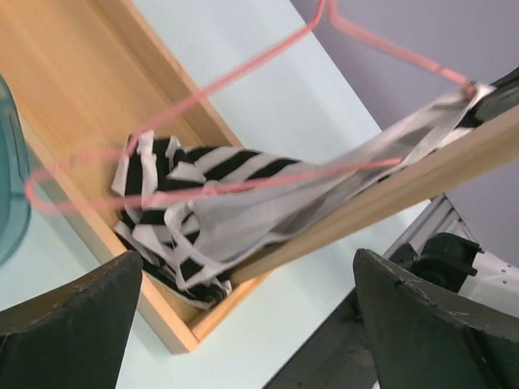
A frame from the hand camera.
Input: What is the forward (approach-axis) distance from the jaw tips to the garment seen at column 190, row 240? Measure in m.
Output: 0.167 metres
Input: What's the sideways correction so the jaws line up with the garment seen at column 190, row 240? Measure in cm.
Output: 6.5 centimetres left
